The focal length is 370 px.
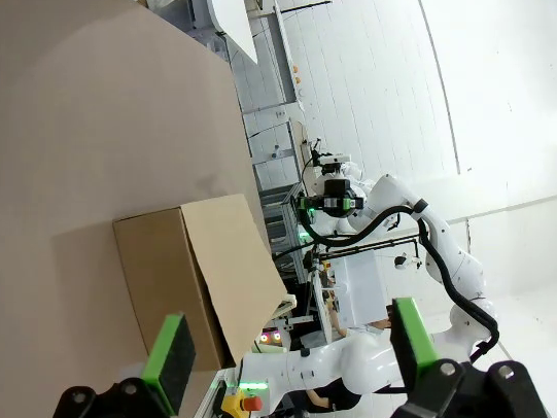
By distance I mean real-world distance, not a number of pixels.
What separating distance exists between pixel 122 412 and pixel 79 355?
24.0 cm

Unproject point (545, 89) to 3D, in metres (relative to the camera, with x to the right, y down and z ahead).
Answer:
(3.196, -1.446, 3.492)

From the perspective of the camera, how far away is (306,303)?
2811 mm

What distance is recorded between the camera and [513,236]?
12.958 ft

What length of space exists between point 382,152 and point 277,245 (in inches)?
82.63

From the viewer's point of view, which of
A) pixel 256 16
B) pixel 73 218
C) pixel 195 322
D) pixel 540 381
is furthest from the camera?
pixel 256 16

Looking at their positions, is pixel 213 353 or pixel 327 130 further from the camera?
pixel 327 130

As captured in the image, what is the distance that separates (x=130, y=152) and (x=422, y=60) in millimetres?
4125

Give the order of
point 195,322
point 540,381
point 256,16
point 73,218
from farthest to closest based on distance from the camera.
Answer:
point 256,16 → point 540,381 → point 195,322 → point 73,218

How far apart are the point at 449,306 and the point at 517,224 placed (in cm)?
138.3

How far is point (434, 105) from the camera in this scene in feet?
12.667

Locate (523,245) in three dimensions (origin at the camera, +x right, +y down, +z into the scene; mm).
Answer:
(3057, 460, 3935)

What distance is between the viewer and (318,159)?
106.89 inches

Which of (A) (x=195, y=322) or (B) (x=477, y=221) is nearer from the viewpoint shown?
(A) (x=195, y=322)

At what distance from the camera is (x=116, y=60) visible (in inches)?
16.33

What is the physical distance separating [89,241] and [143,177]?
14.5cm

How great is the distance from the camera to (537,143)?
3654mm

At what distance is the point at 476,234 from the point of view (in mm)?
4064

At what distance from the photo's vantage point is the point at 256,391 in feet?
2.938

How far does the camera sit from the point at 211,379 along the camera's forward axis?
522 mm

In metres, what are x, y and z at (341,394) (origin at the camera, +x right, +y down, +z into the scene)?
(0.498, 1.495, 2.708)

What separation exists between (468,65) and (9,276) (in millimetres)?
4518
